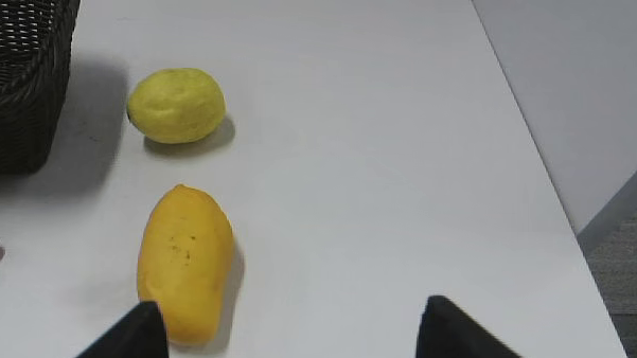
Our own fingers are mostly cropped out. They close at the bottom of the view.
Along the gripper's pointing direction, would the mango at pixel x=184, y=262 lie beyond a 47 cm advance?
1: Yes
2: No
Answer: 2
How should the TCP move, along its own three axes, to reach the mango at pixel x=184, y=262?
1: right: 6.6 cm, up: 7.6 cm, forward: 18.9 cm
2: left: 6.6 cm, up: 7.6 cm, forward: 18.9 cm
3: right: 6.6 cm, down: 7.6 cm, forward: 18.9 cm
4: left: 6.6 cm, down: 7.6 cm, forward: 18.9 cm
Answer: 4
